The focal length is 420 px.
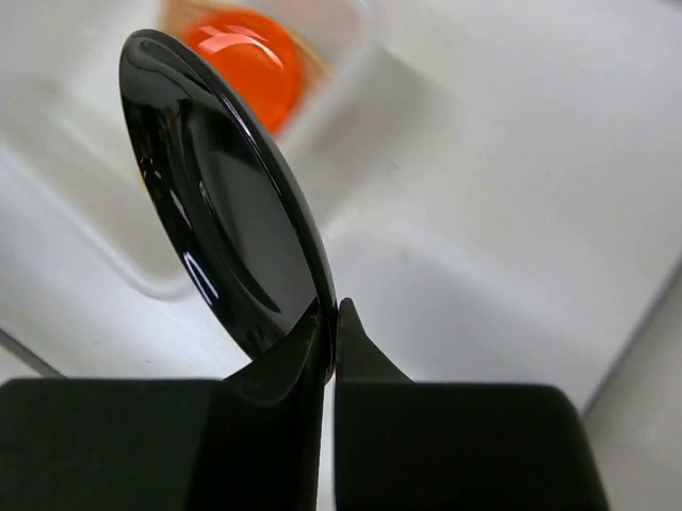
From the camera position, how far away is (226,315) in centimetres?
21.3

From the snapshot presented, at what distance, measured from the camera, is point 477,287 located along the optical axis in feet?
1.44

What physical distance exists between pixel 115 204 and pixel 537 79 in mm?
502

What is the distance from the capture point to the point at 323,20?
1.470ft

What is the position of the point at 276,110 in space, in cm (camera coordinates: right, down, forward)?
(-8.0, -15.4, 45.0)

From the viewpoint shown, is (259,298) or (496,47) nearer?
(259,298)

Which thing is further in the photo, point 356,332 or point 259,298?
point 259,298

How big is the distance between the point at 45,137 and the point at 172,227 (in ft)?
1.46

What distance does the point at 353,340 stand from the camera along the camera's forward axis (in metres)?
0.10

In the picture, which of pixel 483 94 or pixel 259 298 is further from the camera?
pixel 483 94

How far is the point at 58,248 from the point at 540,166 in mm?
569

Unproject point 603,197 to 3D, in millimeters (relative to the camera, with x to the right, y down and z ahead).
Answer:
(261, -57, 428)

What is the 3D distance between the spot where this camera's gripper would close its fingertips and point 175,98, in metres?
0.10

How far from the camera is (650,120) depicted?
0.43 metres

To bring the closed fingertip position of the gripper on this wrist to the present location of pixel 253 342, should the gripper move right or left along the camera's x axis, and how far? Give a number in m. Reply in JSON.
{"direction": "left", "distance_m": 0.043}

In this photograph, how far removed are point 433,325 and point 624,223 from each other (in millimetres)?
222

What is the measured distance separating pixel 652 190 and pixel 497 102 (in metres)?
0.18

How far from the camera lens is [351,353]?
9.3 centimetres

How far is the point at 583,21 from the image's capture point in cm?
44.0

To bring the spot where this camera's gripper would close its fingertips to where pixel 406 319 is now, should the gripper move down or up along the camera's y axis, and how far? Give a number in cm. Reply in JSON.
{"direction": "down", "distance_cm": 5.3}

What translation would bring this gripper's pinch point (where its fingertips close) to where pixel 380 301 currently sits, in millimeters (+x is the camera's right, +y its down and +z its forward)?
(39, 34, 304)

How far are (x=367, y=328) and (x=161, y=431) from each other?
42.9 centimetres

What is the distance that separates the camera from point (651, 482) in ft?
1.28

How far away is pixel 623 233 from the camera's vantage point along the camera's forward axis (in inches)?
16.67

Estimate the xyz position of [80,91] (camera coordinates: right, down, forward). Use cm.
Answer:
(-33.5, -20.1, 51.3)

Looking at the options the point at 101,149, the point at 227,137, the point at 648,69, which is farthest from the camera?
the point at 101,149

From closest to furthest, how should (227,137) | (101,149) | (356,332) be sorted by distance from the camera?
(356,332) < (227,137) < (101,149)
